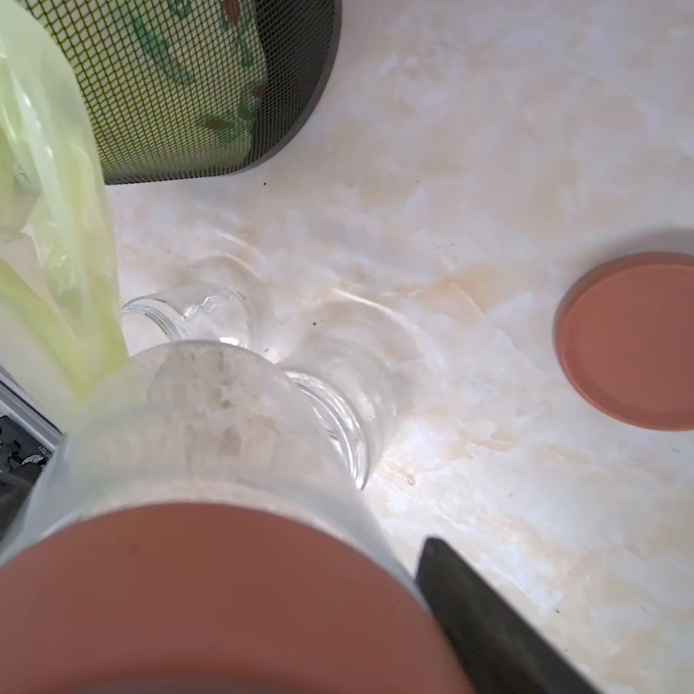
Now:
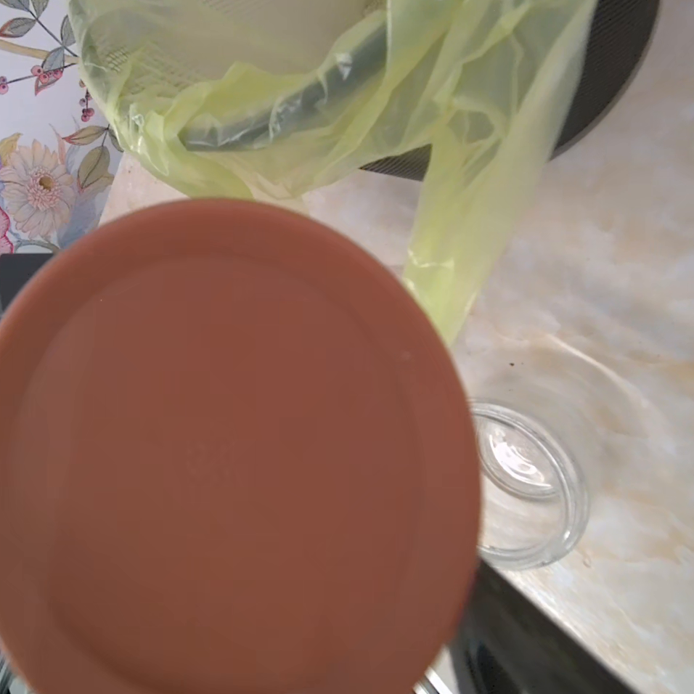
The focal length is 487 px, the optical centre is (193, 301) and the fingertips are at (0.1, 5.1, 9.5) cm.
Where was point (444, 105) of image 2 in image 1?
[18, 142]
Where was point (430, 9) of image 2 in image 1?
out of view
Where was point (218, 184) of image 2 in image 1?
out of view
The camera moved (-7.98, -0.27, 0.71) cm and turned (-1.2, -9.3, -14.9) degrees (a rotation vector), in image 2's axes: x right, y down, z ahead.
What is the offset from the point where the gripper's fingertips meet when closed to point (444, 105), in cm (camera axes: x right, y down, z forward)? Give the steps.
In image 1: (18, 142)
Lens distortion: small
Corrected for the turn = (18, 142) rotated by (1.2, 9.3, 14.9) degrees = (147, 108)
Disparity in x = 147 - 444 = -297 px
Pixels from centre = 147 - 193 = -46 px
Depth = (focal length * move right - pixels from centre * move ahead) / disparity = (487 * (-7.98) - (-46) * 0.71) / (-297) = (-3886.26 - (-32.66)) / (-297) = -3853.6 / (-297) = 13.0 cm
Right of the camera ~ 6.7 cm
Down from the camera ~ -4.9 cm
Offset = (right, down, depth) - fingertips = (6.7, -4.9, 13.0) - (0.1, 5.1, 9.5) = (6.6, -10.0, 3.5) cm
Between the fingers? no
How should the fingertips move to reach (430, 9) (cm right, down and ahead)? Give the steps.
In image 1: out of view, so can't triangulate
Depth by eye ~ 11.9 cm
Right of the camera ~ 5.8 cm
Down from the camera ~ -6.6 cm
Offset = (right, down, depth) - fingertips = (5.8, -6.6, 11.9) - (0.1, 5.1, 9.5) = (5.7, -11.7, 2.4) cm
Between the fingers? no
